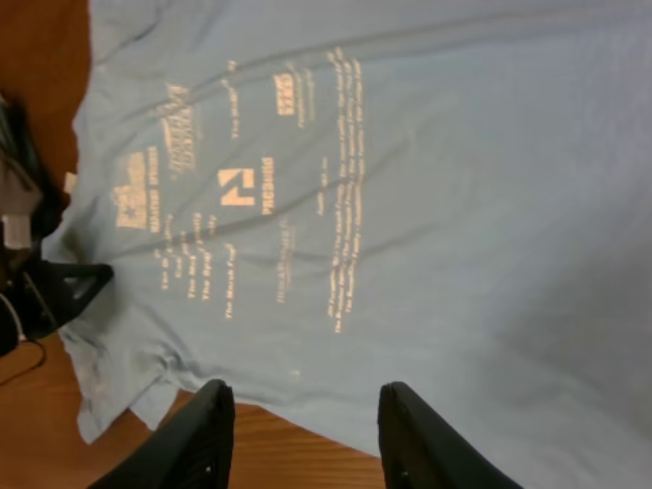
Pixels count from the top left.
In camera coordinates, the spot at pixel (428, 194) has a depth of 35.3 centimeters.
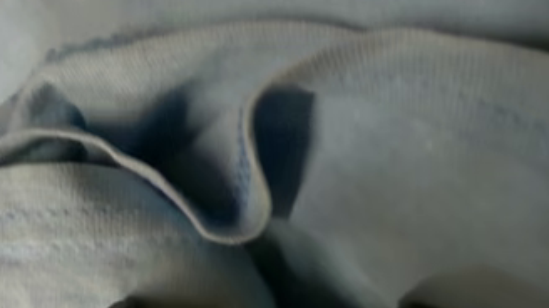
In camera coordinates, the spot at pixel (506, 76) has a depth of 7.4 centimeters.
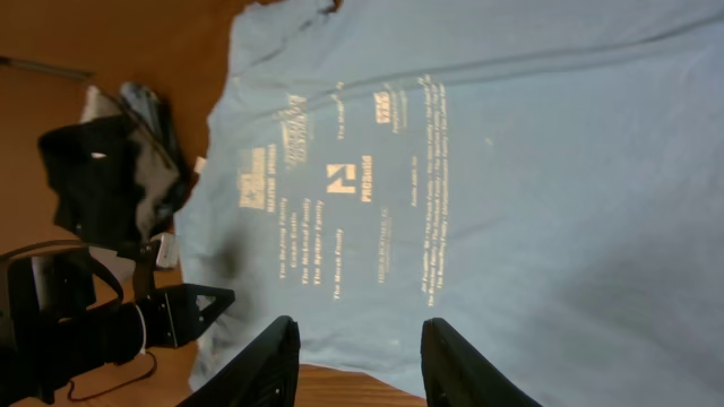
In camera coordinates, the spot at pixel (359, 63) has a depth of 45.7 centimeters.
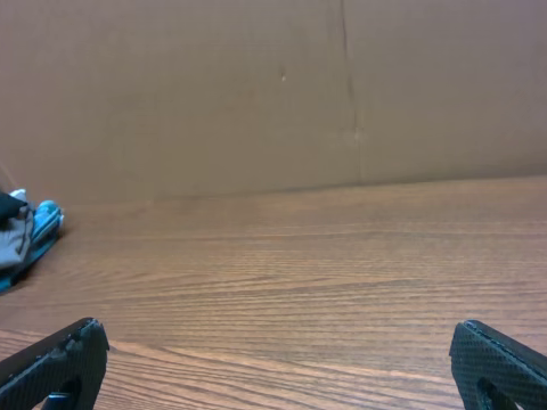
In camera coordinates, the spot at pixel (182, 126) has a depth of 66.4 centimeters.
